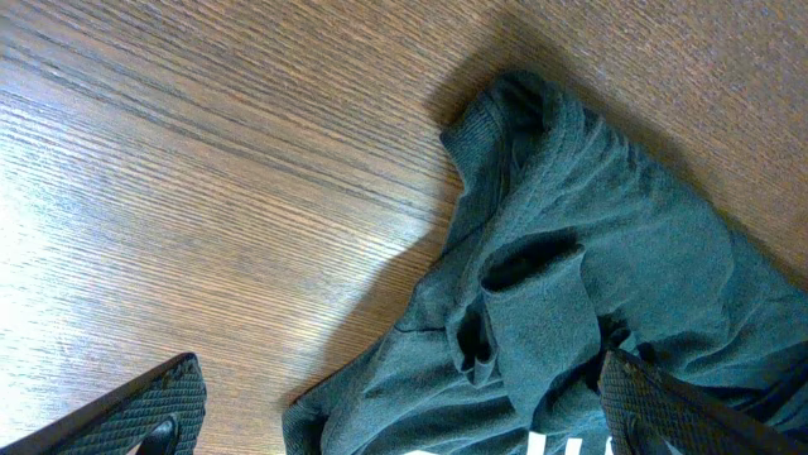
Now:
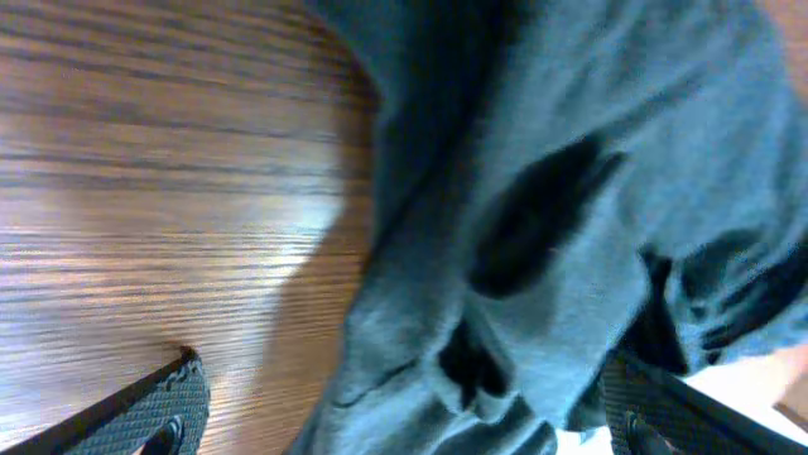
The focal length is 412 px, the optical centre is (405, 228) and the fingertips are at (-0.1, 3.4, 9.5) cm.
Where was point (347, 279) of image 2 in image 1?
[422, 268]
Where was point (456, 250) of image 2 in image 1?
[478, 263]
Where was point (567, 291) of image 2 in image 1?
[536, 310]
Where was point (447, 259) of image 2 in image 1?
[473, 267]
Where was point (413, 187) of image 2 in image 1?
[470, 230]
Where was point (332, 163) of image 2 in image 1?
[433, 207]
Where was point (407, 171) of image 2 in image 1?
[469, 221]
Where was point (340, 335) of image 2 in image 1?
[411, 293]
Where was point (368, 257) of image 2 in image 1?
[436, 259]
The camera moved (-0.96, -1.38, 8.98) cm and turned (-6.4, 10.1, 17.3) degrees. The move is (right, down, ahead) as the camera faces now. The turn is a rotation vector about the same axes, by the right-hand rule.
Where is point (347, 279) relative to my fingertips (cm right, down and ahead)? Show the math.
In image 1: (422, 268)
Lens distortion: small
Corrected for the turn = (422, 268) rotated by (6.4, -10.1, -17.3) degrees = (354, 227)
Parallax in y = 227 - 279 = -52 px
Pixels from centre = 227 - 228 = -1 px
Depth = (focal length × move down - pixels from centre × move ahead) / parallax = (412 × (-1.38) - (-1) × 8.98) / (-52) = (-568.56 - (-8.98)) / (-52) = -559.58 / (-52) = 10.8 cm
Right of the camera = (x - centre x) × depth / focal length = (347 - 405) × 10.8 / 412 = -1.5 cm
Down from the camera = (y - centre y) × depth / focal length = (279 - 228) × 10.8 / 412 = 1.3 cm
Offset = (right, down, depth) - fingertips = (-1.5, 1.3, 10.8) - (-0.1, 3.4, 9.5) = (-1.4, -2.1, 1.3) cm
If I closed now, would that point be between the fingertips? no
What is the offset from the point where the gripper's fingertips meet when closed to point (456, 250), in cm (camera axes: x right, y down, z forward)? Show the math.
In image 1: (478, 263)
Lens distortion: small
Corrected for the turn = (478, 263) rotated by (6.4, -10.1, -17.3) degrees = (406, 205)
Parallax in x = 406 - 456 = -50 px
Pixels from centre = 406 - 405 = 1 px
Depth = (focal length × move right - pixels from centre × move ahead) / parallax = (412 × (-0.96) - 1 × 8.98) / (-50) = (-395.52 - 8.98) / (-50) = -404.5 / (-50) = 8.1 cm
Right of the camera = (x - centre x) × depth / focal length = (456 - 405) × 8.1 / 412 = 1.0 cm
Down from the camera = (y - centre y) × depth / focal length = (250 - 228) × 8.1 / 412 = 0.4 cm
Offset = (right, down, depth) - fingertips = (1.0, 0.4, 8.1) - (-0.1, 3.4, 9.5) = (1.1, -3.0, -1.4) cm
If I closed now, would that point be between the fingertips? no
